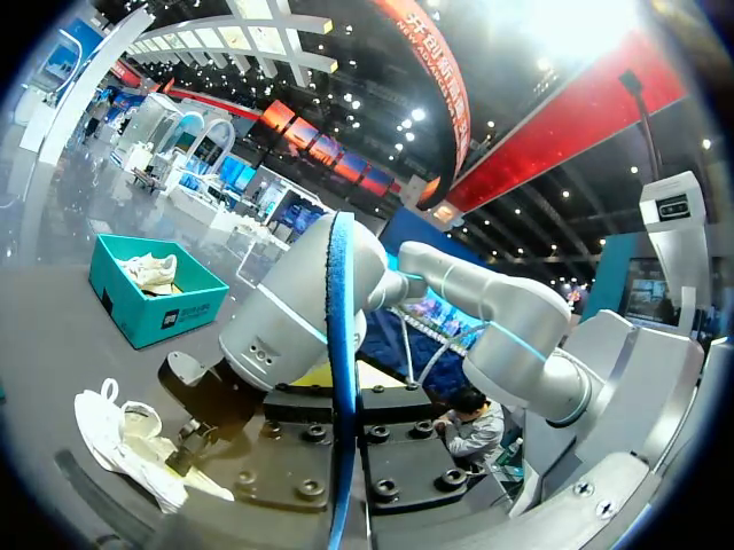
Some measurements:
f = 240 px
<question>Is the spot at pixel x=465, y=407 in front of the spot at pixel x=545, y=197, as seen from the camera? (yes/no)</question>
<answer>yes</answer>
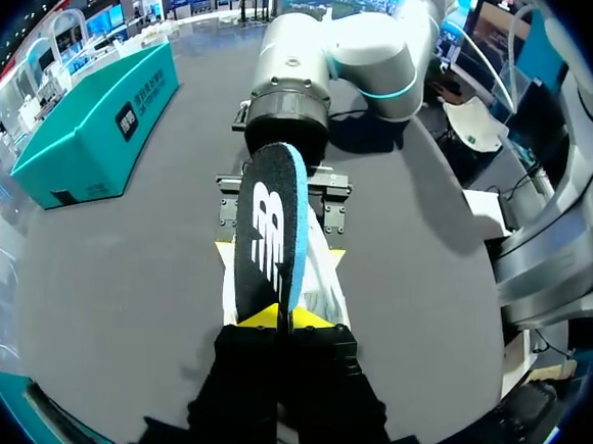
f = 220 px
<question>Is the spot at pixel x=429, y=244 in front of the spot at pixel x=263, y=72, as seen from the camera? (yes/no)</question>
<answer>no</answer>
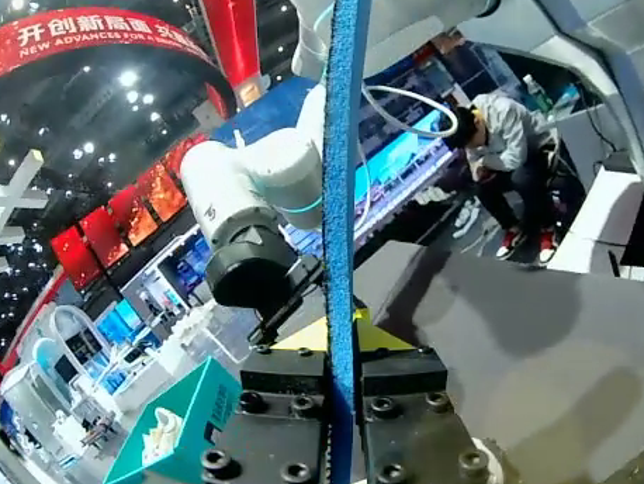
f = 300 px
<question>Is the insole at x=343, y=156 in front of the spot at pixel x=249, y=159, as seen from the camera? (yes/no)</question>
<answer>yes</answer>
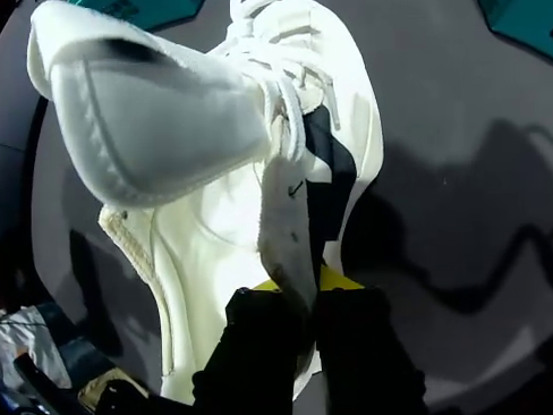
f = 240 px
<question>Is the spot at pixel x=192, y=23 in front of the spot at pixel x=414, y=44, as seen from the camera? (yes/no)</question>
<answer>no</answer>
